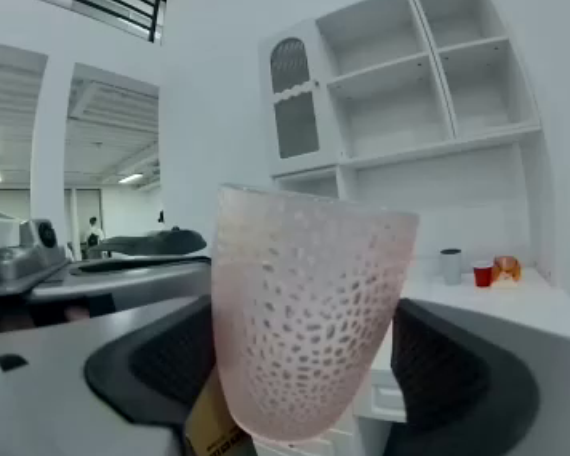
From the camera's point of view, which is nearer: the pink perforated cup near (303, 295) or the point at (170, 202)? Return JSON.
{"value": "pink perforated cup near (303, 295)"}
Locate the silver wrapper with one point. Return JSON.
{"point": null}
